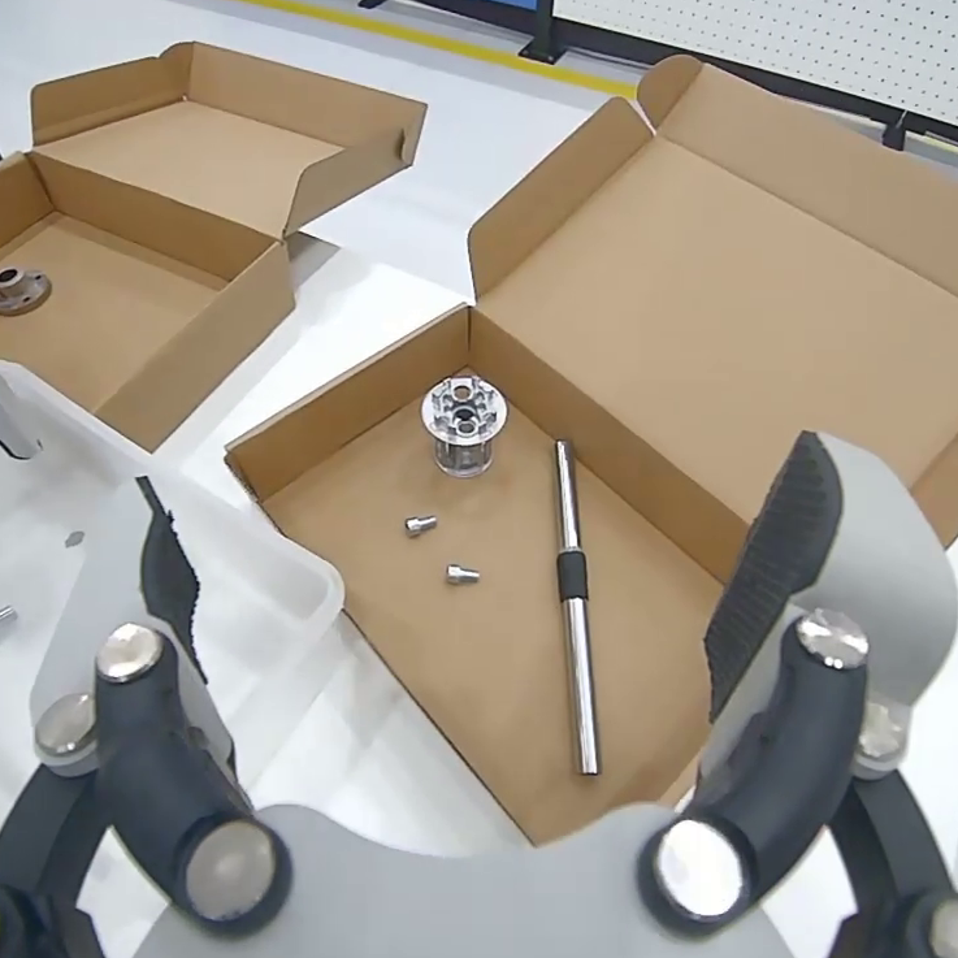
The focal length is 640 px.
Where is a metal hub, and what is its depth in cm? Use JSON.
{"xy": [458, 424], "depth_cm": 41.5}
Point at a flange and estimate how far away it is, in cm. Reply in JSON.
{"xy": [16, 291], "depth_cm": 53.5}
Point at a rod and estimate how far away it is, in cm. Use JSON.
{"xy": [573, 606], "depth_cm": 39.1}
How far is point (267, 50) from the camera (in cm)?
166.8
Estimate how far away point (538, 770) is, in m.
0.36
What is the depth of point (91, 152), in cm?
57.0
